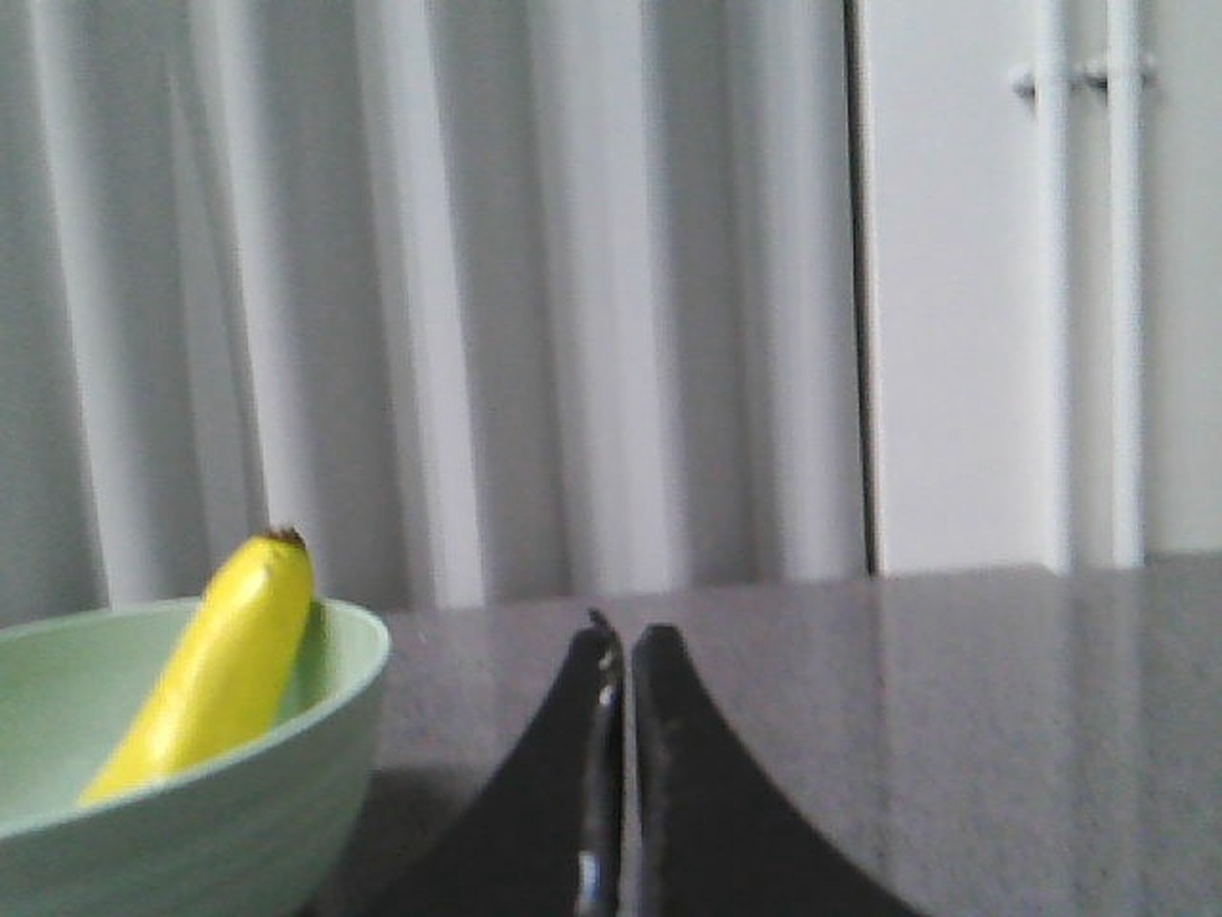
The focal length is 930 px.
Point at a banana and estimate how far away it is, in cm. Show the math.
Position in the image: (222, 682)
Edges: (171, 657), (274, 719)
Apparent size = sqrt((274 - 171)^2 + (719 - 657)^2) = 120 px
Physical size ≈ 4.3 cm
Distance from the camera = focal length * physical size / apparent size = 930 * 4.3 / 120 = 33.3 cm
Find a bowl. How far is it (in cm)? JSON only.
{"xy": [235, 839], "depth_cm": 23.6}
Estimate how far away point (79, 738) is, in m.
0.370
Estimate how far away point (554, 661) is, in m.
0.559
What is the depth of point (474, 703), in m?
0.508
